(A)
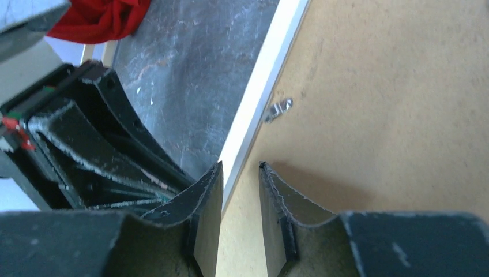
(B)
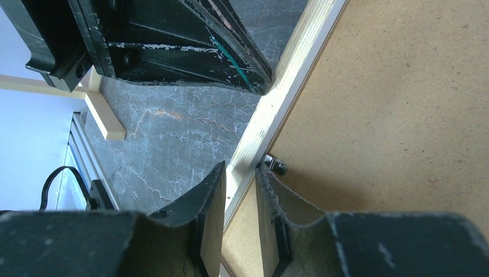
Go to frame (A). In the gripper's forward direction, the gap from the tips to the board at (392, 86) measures 0.7 cm.
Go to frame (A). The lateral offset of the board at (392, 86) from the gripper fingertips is 6.9 cm to the right.
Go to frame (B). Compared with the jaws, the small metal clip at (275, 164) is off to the right.
